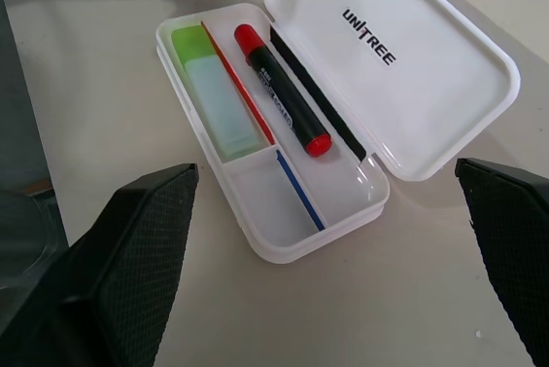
Q: Is the green marker at x=226, y=118 skinnier than 0.06 metres?
A: yes
Q: Is the red marker at x=295, y=110 skinnier than 0.007 metres?
A: no
